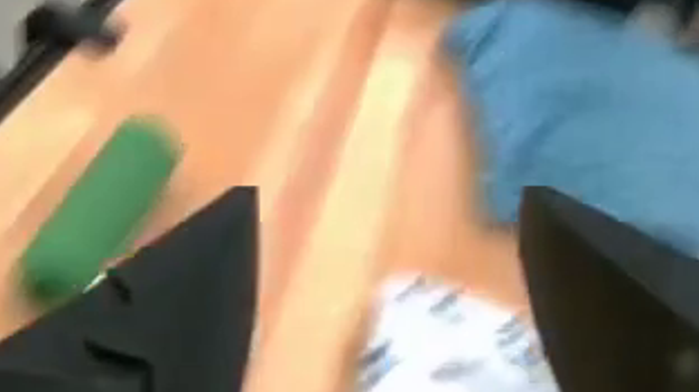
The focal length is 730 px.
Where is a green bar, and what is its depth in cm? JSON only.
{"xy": [101, 204], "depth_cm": 33.9}
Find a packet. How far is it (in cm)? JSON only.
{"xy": [460, 370], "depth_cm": 30.5}
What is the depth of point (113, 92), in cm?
43.8
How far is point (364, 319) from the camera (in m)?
0.367
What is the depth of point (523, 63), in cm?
51.1
